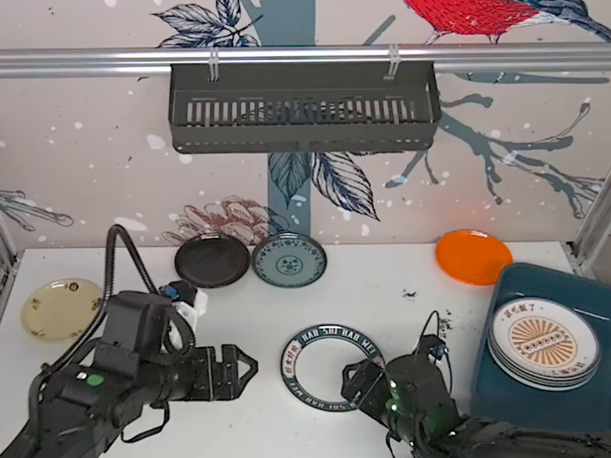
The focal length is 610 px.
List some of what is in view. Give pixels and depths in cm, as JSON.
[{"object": "small green patterned plate", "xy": [284, 258], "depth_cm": 121.1}, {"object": "orange plastic plate", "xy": [477, 258], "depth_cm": 120.5}]
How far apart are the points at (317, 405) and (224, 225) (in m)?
0.437
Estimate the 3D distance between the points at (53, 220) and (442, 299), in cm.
77.8
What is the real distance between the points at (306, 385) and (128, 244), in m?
0.440
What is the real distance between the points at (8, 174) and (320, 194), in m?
0.584
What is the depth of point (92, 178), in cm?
113.9
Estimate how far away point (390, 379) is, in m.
0.746
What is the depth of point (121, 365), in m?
0.627
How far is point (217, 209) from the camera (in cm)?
120.0
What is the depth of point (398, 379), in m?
0.734
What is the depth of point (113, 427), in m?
0.585
